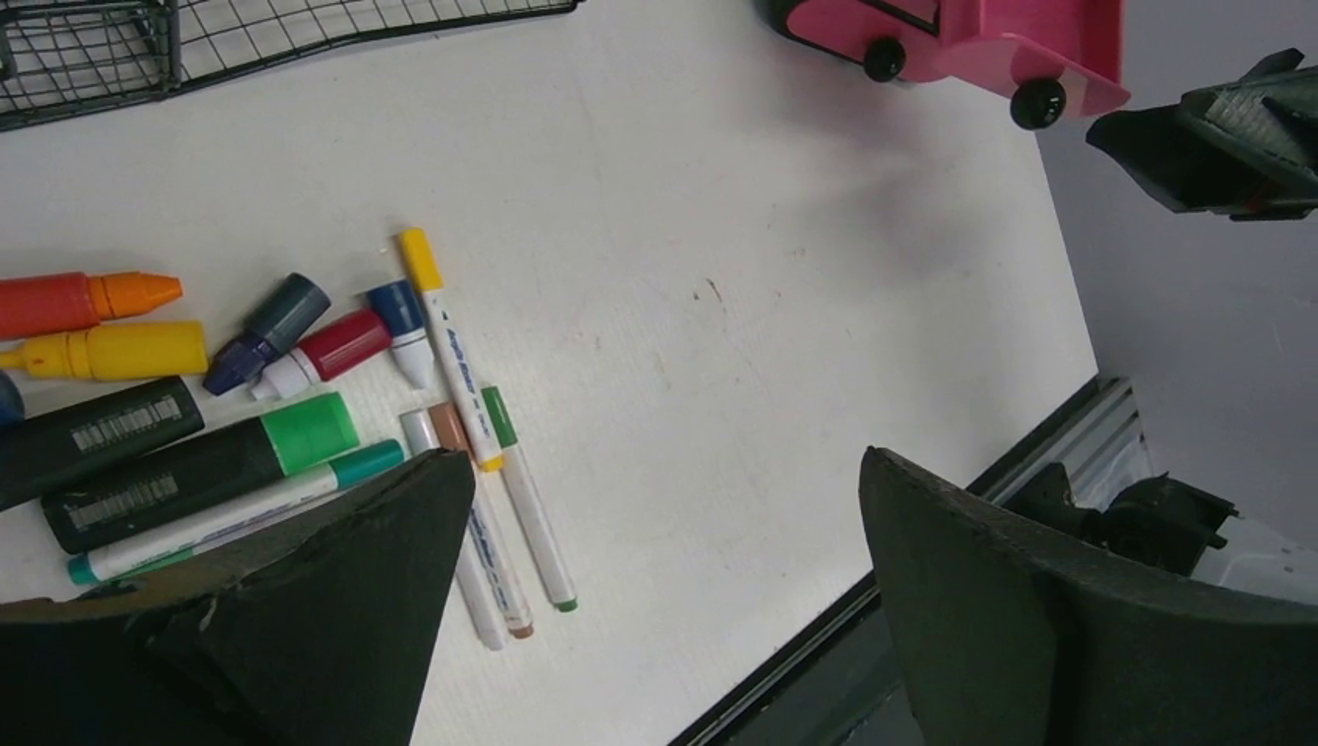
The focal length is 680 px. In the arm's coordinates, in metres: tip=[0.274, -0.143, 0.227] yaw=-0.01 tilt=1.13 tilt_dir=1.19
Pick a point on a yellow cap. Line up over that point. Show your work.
Yellow cap: pixel (418, 257)
Spot straight below the gripper: (389, 462)
Offset right in the picture ≈ 0.005 m
Offset up in the picture ≈ 0.096 m
Picture right, in the arm's axes = (cos(yaw), sin(yaw)) = (cos(-0.01), sin(-0.01)) = (1.000, -0.010)
Picture up, in the arm's axes = (-sin(yaw), cos(yaw)) = (0.010, 1.000)
Move = offset right · picture right + offset up · picture up = 0.005 · (1.000, -0.010) + 0.096 · (0.010, 1.000) = (0.006, 0.096) m
Goal = tip + move = (0.274, -0.143) + (0.006, 0.096) = (0.280, -0.047) m
Length of the move = √(0.006² + 0.096²) = 0.096 m
Lined up already (within 0.02 m)? 0.096 ≥ 0.02, so no
